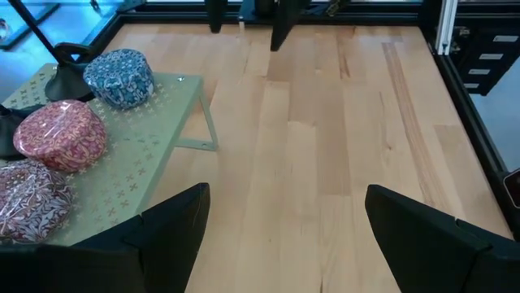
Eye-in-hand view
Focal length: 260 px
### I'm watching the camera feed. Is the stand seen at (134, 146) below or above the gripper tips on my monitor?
The stand seen at (134, 146) appears above the gripper tips in the frame.

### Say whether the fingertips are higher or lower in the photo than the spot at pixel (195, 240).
In the photo, the fingertips appear higher than the spot at pixel (195, 240).

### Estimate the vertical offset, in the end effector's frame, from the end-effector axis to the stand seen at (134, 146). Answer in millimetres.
Shift 30 millimetres down.

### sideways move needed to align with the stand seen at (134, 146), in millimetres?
That's 135 millimetres left.

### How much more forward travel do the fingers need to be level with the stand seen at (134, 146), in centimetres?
Around 14.3 centimetres to go.

